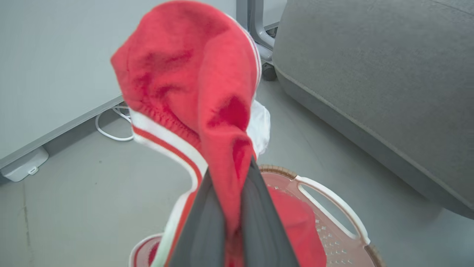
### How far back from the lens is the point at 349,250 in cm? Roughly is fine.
about 24 cm

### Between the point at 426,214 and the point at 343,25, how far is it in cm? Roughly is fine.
about 43 cm

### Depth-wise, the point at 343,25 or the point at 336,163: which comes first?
the point at 343,25

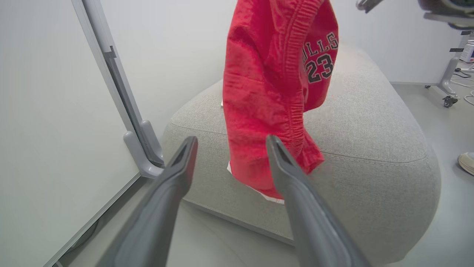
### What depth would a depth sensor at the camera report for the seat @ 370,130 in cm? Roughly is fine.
about 29 cm

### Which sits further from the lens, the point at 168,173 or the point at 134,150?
the point at 134,150

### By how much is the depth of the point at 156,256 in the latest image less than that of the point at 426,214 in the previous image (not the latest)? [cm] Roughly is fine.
31 cm

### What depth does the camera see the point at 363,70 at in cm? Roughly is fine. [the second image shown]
about 53 cm

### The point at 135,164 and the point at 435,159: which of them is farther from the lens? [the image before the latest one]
the point at 135,164

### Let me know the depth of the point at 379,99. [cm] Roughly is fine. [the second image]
about 36 cm

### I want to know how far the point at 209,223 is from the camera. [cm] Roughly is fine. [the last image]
about 57 cm

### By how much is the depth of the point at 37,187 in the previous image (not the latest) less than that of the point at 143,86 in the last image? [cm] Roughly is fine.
25 cm

